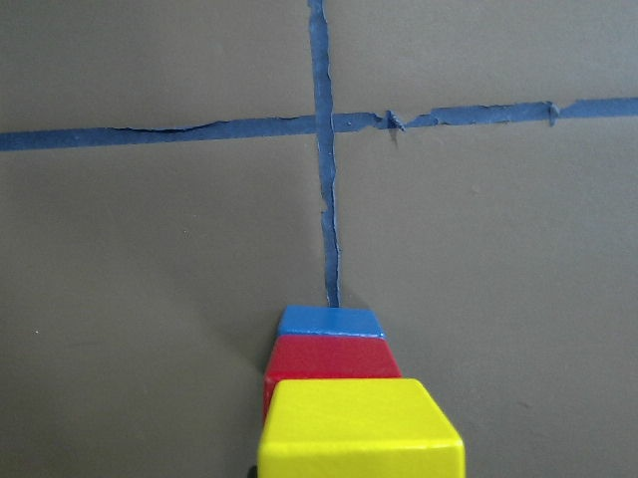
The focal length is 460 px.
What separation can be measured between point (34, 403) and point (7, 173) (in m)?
0.130

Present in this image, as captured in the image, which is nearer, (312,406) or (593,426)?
(312,406)

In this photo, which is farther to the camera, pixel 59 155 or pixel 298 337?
pixel 59 155

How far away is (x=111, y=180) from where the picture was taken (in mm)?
253

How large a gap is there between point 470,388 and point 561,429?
0.060 m

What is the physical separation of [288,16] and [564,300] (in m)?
0.220

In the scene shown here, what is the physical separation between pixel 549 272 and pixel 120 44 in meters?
0.267

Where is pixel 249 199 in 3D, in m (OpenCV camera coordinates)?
(-0.038, -0.023, 0.255)

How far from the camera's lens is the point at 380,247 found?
0.849 ft

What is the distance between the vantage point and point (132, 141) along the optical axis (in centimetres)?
25.2

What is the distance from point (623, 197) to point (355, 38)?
174 millimetres

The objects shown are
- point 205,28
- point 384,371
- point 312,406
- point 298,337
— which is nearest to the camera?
point 312,406

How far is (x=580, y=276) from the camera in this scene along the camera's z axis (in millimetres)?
262

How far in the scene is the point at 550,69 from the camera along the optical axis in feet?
0.831

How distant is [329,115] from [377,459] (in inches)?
7.29

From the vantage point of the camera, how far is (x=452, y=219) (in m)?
0.258

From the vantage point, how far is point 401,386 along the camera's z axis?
0.145 metres

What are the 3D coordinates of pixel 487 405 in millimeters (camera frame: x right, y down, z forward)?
(97, 94, 266)

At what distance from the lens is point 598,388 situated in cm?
26.7

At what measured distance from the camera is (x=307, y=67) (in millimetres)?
251

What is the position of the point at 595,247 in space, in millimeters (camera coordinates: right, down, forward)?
(156, 3, 261)

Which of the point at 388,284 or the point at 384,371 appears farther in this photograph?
the point at 388,284

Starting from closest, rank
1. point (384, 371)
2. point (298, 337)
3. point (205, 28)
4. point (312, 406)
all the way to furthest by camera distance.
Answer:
point (312, 406) < point (384, 371) < point (298, 337) < point (205, 28)
